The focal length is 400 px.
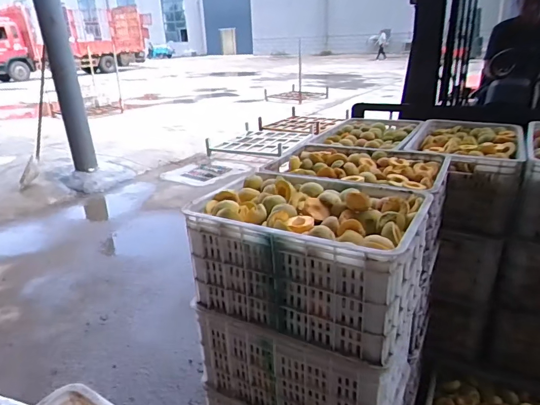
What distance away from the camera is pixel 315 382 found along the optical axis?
34.74 inches

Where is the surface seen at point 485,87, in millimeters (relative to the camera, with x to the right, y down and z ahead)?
(1288, -686, 2407)

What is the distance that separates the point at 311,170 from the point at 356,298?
0.543m

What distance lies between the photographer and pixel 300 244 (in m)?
0.800

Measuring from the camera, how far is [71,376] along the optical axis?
1982 millimetres

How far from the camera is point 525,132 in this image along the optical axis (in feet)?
4.883

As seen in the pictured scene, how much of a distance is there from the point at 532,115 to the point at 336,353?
1.382m

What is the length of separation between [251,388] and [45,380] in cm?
151.6

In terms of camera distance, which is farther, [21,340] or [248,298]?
[21,340]

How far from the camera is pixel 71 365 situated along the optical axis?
2032 mm

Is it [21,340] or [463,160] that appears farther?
[21,340]

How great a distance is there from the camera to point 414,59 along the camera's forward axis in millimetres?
2190

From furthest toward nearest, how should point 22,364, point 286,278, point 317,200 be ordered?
point 22,364 → point 317,200 → point 286,278

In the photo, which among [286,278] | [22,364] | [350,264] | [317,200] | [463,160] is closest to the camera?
[350,264]

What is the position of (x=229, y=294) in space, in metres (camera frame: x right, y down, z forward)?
(-0.096, 0.218, 0.950)

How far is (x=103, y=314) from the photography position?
2.244 metres

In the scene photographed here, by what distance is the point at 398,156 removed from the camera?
4.107 feet

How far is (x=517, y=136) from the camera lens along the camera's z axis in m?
1.464

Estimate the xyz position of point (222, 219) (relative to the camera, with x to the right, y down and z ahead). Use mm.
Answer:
(-104, 37, 878)

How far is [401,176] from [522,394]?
746mm

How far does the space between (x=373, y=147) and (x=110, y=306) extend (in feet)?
5.841

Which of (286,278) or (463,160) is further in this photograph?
(463,160)

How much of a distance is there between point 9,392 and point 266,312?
1.759m
